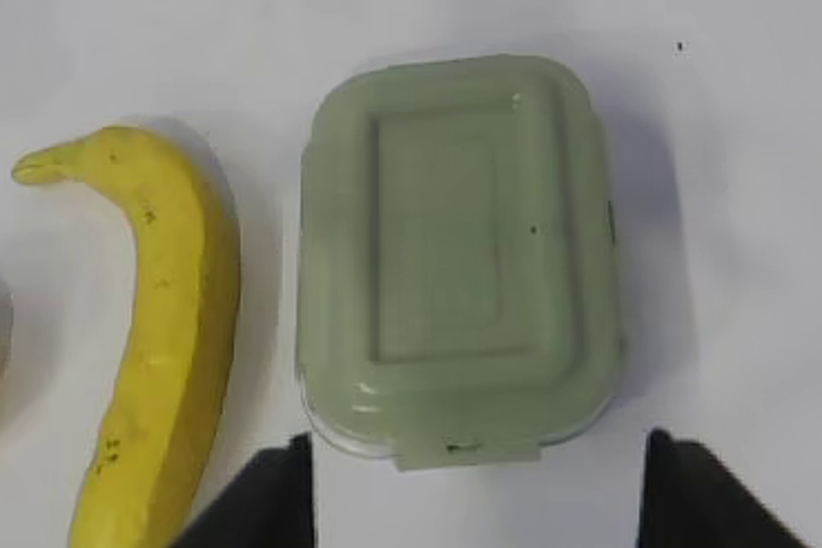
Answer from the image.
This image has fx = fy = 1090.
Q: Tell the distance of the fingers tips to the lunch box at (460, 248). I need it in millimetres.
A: Approx. 241mm
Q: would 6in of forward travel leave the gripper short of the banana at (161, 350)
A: Yes
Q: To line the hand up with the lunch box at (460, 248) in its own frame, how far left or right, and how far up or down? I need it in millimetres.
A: Right by 1mm, down by 64mm
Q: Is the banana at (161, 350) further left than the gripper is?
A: Yes
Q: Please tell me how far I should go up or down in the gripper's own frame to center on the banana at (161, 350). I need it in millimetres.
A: Down by 105mm
